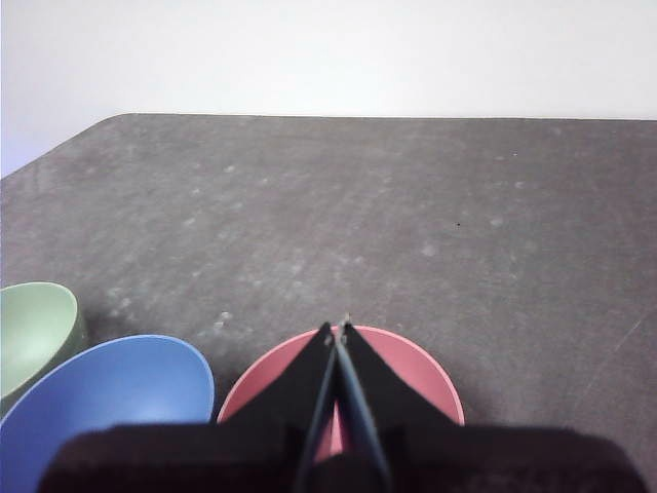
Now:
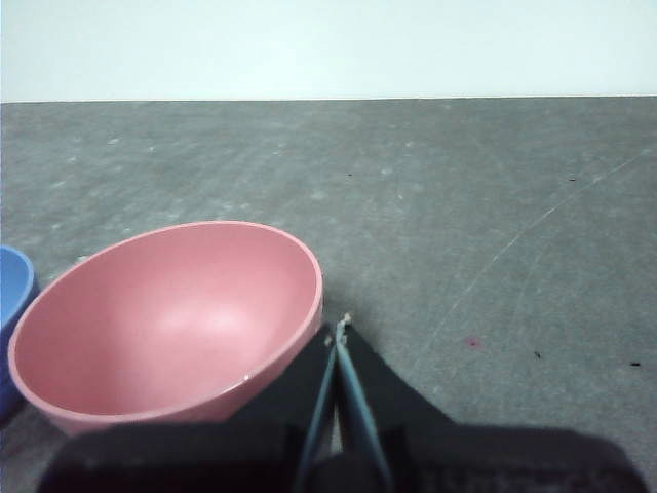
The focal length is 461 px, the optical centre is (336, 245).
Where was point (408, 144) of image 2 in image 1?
[517, 184]
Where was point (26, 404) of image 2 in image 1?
hidden
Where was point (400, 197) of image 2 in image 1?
[513, 259]
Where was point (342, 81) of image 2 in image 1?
[444, 99]
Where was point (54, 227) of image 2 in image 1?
[195, 275]
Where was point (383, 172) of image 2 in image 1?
[493, 222]
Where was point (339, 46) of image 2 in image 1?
[443, 66]
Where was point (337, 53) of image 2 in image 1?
[440, 73]
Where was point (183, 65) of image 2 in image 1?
[286, 83]
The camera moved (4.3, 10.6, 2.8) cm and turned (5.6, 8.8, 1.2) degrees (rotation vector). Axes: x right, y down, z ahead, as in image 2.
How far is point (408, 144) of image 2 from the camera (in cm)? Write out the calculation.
Match in image 1: (517, 184)
Lens distortion: small
Without the rotation = (517, 184) rotated by (-5.6, -8.8, -1.2) degrees = (437, 228)
Shift in y = 228 - 144 = 84 px
Pixels from centre = 228 - 245 = -17 px
Depth = (focal length · move down - pixels from centre · move ahead) / shift = (461 · 10.6 - (-17) · 2.8) / 84 = (4886.6 - (-47.6)) / 84 = 4934.2 / 84 = 58.7 cm
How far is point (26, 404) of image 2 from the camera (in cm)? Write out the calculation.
Match in image 1: hidden, so can't triangulate
Estimated depth ≈ 28.4 cm
